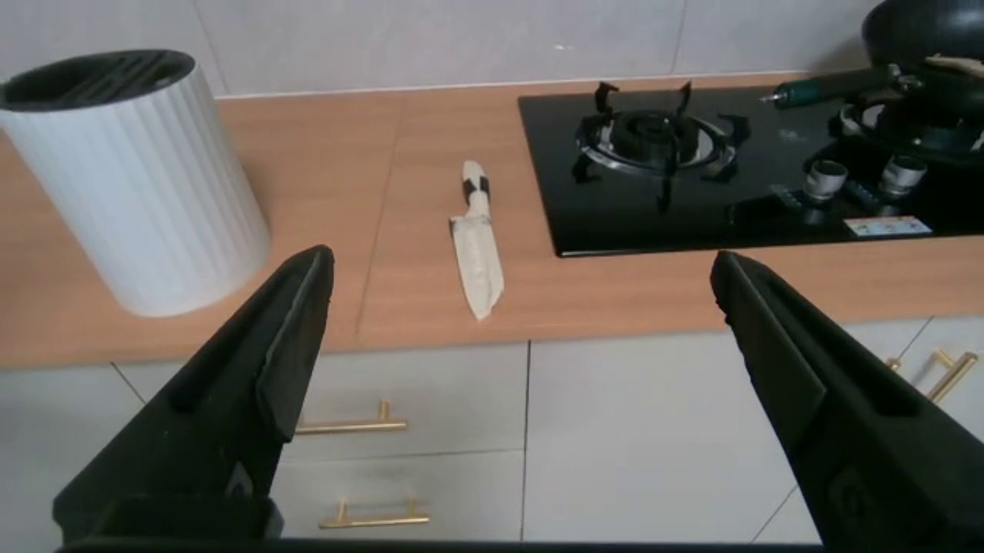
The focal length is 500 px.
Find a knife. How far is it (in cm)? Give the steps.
Pixel: (478, 252)
Edge pixels: (453, 243), (495, 237)
Size in pixels = sqrt((495 - 453)^2 + (243 - 237)^2) = 42 px
Physical size ≈ 4.4 cm
Distance = focal length * physical size / size in pixels = 500 * 4.4 / 42 = 52.4 cm
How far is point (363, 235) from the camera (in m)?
0.56
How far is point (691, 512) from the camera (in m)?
0.84
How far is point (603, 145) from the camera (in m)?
0.69
